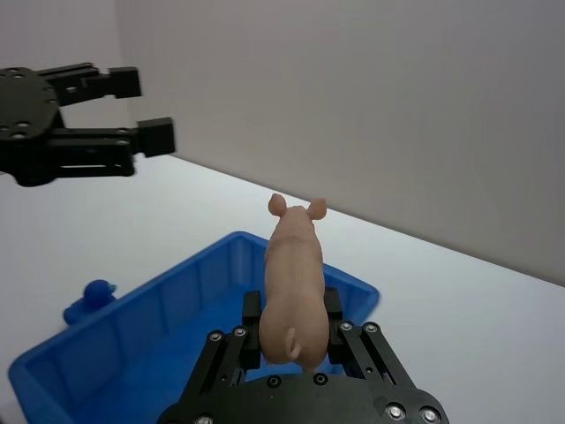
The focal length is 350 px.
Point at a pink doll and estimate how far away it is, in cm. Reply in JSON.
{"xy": [290, 277], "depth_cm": 15.6}
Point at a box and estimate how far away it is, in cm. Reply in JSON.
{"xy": [159, 309], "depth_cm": 32.8}
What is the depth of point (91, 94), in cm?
22.5
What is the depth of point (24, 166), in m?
0.162
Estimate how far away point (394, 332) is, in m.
0.376
